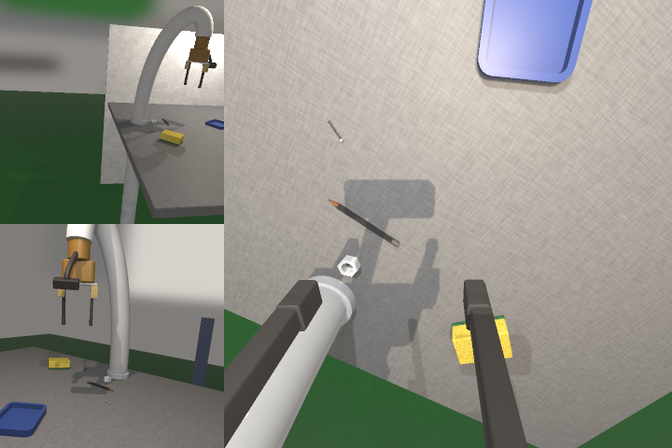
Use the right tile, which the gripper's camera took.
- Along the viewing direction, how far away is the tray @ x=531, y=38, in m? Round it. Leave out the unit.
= 0.25
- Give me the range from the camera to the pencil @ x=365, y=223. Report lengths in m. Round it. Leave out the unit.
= 0.33
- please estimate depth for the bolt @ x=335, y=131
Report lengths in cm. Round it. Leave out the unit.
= 29
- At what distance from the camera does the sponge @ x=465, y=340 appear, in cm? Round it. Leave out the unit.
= 38
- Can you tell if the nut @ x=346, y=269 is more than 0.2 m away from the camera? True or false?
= True.
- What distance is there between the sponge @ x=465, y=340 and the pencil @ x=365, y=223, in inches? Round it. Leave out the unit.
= 9
